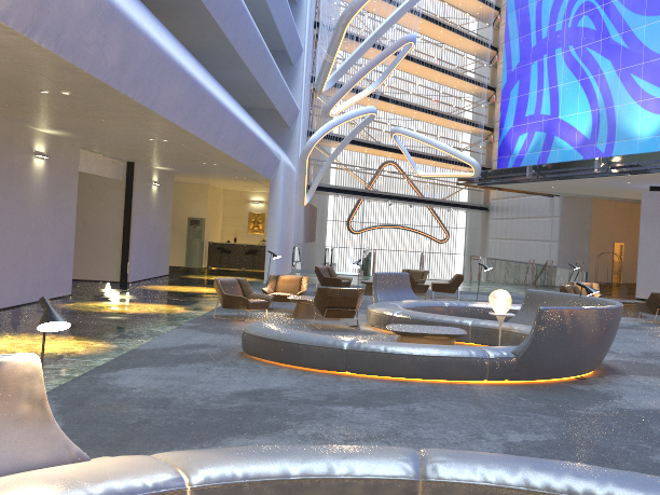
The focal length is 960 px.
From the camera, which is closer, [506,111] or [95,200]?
[95,200]

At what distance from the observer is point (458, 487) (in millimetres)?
5569

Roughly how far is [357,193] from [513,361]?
37.4m

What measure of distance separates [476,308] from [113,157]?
38.2ft

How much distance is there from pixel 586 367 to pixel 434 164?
1802 inches

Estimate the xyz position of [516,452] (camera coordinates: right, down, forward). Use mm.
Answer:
(1562, 1722, 7956)

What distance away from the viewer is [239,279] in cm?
1903

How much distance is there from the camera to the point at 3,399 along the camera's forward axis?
5300mm

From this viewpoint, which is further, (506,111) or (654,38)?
(506,111)

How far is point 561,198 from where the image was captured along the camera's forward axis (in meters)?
46.6

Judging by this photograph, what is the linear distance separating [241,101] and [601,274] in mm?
20826

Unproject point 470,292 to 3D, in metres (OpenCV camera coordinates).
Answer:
(4.74, 1.53, 31.96)

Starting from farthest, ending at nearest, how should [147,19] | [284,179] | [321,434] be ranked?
[284,179], [147,19], [321,434]

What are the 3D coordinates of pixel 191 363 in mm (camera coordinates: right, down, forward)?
(-1732, 1464, 12245)

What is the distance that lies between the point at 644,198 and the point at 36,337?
25.3m

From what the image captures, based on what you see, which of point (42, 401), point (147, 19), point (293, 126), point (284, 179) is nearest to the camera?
point (42, 401)

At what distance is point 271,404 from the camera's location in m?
9.66

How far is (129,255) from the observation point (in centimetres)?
2770

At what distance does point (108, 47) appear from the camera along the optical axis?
1160cm

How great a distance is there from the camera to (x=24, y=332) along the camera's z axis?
14.8 m

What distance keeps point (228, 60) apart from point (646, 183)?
15459mm

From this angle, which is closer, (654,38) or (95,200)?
(95,200)

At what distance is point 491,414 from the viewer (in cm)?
965
